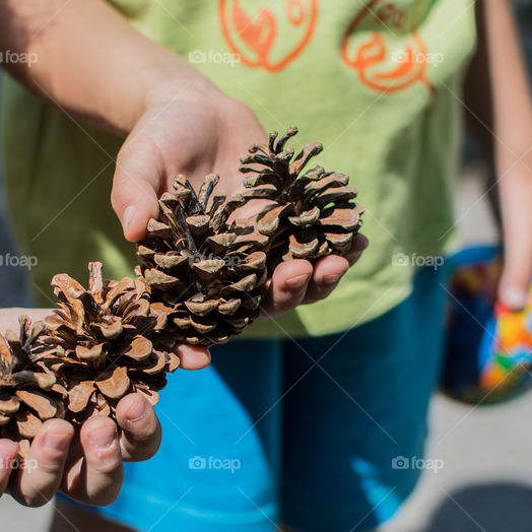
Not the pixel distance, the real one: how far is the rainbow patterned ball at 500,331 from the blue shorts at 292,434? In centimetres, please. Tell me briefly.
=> I get 18.8 cm.
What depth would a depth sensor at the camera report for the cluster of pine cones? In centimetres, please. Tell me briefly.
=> The cluster of pine cones sits about 59.9 cm away.
